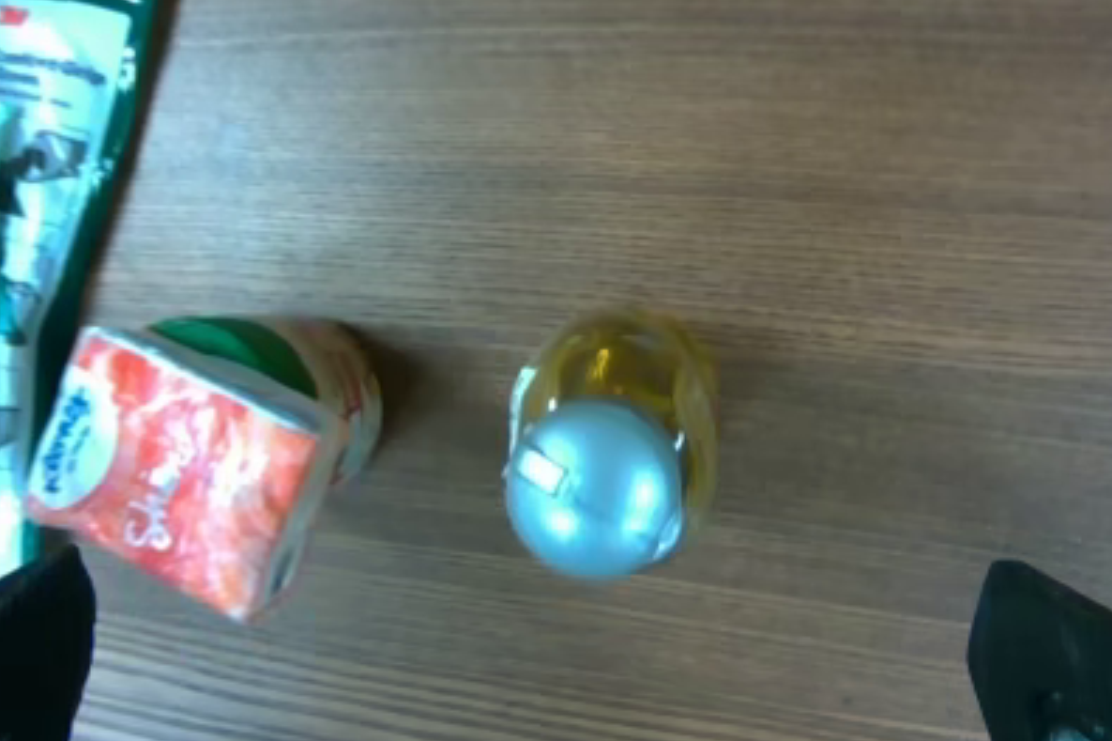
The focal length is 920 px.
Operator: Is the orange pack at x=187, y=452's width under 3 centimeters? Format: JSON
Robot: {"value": false}
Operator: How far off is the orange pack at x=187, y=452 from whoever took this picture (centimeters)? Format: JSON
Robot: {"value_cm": 23.0}
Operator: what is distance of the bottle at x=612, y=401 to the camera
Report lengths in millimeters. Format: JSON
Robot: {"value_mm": 168}
